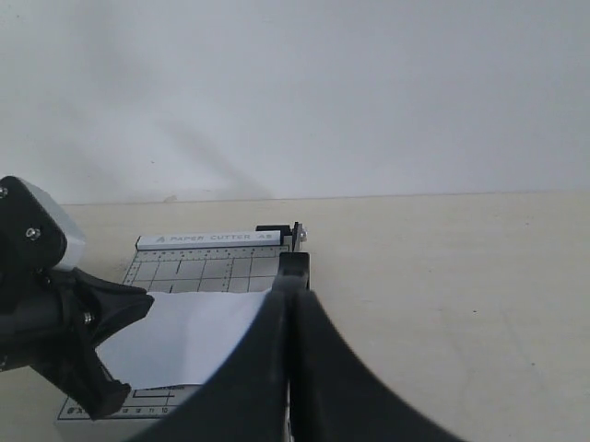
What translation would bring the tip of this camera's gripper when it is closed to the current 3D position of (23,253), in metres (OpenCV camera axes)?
(-0.151, -0.001, 0.140)

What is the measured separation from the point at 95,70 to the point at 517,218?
0.56 metres

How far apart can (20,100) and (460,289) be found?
23.04 inches

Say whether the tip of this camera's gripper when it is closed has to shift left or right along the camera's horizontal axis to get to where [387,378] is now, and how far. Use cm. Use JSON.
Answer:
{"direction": "right", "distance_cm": 8.5}

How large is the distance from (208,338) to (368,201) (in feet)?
1.04

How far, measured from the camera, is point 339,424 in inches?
2.48

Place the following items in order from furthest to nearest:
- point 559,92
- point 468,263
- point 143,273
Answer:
point 559,92 > point 468,263 > point 143,273

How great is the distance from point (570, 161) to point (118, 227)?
23.77 inches

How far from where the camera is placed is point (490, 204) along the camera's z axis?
610mm

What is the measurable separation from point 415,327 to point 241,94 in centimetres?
33.9

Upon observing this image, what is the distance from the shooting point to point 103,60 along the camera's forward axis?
1.836 feet

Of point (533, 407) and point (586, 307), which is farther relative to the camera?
point (586, 307)

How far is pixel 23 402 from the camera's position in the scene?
15.77 inches

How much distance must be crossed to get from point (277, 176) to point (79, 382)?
0.40 metres

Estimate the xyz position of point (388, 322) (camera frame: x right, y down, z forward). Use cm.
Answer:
(9.7, 12.6, 45.2)

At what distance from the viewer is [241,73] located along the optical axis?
1.832ft

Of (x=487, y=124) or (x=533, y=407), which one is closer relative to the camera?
(x=533, y=407)

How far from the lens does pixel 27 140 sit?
24.78 inches

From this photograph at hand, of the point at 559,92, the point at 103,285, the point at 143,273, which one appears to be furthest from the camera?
the point at 559,92

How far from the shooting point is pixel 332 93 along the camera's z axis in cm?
56.6

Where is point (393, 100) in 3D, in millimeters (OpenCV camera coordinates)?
(128, -118, 567)

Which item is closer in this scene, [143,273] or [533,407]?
[533,407]

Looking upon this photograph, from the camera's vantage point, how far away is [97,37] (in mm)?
545

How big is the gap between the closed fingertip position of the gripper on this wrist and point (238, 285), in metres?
0.34

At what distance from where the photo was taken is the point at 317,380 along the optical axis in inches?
3.02

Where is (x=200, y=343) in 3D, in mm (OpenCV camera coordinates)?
(-78, 128, 398)

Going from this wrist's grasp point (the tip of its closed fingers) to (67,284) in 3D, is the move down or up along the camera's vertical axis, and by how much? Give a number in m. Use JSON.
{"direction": "down", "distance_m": 0.025}
